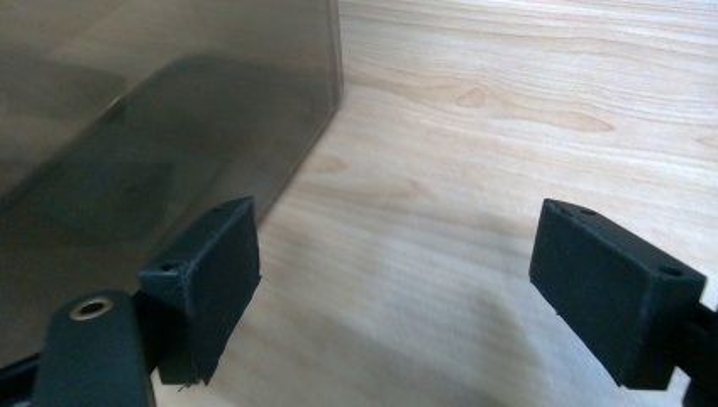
Could you tell me how far apart the surface at 678,111 and the surface at 432,229 really are?
Answer:
approximately 11.7 cm
If you measured from the camera, would the surface at 292,379 or the surface at 454,207 be closer?
Answer:
the surface at 292,379
What's the z-distance of the surface at 678,111 from the camera?
Answer:
approximately 15.1 cm
What is the true 3D distance from the surface at 239,207 to the surface at 412,139?
Answer:
approximately 9.3 cm
Farther one, the surface at 412,139 or the surface at 243,219?
Answer:
the surface at 412,139
Are the camera and the surface at 239,207 separated by more than 6.2 cm?
Answer:
yes
what is distance of the surface at 432,229 to the camera
Answer:
approximately 13.4 cm
